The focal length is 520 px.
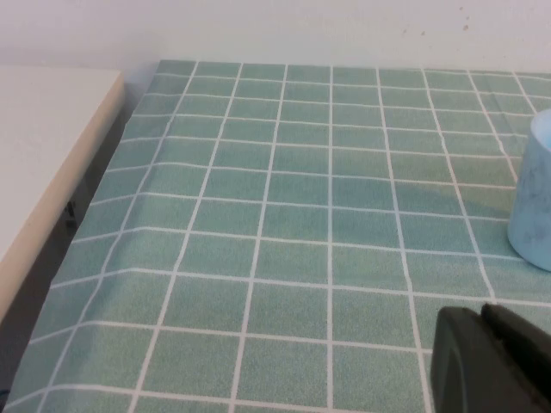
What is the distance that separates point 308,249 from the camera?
0.34m

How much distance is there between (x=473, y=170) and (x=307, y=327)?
0.20 metres

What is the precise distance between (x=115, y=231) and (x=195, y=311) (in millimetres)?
91

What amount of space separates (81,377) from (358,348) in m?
0.14

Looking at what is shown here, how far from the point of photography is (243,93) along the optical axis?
0.50m

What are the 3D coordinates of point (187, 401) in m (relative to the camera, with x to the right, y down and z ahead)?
(-0.044, 0.093, 0.256)

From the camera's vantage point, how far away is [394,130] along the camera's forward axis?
44.6cm

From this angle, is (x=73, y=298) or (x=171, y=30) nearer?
(x=73, y=298)

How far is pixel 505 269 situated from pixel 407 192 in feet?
0.28

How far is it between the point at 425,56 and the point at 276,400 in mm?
392

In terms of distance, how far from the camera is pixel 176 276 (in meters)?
0.32

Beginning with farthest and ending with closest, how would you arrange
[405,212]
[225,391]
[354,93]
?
[354,93] > [405,212] > [225,391]

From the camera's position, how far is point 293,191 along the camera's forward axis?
38.4cm

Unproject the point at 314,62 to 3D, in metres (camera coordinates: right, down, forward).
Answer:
(0.038, -0.152, 0.534)

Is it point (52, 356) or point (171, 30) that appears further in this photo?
point (171, 30)

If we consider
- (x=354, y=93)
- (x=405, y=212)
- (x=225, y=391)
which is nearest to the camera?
(x=225, y=391)

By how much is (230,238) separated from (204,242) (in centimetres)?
1.7

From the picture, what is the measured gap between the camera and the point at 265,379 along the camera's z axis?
0.27m

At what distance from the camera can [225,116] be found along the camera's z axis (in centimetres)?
46.5

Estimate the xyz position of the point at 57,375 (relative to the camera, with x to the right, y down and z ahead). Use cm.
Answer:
(-11.1, 8.3, 26.6)

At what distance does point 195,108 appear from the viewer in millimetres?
473

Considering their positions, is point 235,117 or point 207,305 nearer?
point 207,305

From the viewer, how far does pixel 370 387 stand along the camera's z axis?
26.5 centimetres
